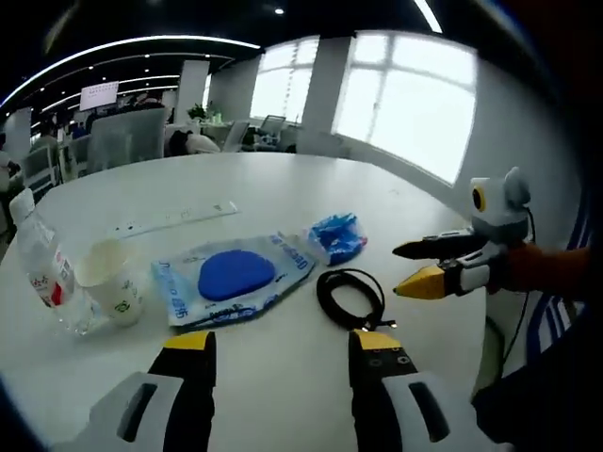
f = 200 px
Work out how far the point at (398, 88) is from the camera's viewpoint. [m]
1.632

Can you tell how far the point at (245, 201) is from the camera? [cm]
43.6

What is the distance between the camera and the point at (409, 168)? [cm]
184.6

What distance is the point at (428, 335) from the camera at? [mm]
228

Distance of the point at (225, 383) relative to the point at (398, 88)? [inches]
108.5

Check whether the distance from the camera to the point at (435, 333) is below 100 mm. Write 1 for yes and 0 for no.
0

